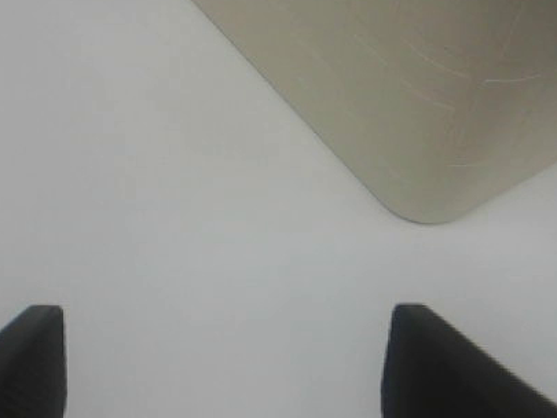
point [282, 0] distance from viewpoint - 17 inches
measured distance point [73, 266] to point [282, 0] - 8 inches
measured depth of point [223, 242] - 16 inches
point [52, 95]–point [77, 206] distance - 4 inches
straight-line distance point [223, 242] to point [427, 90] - 6 inches
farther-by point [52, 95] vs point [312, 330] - 4 inches
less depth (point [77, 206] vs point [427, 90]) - Point [427, 90]
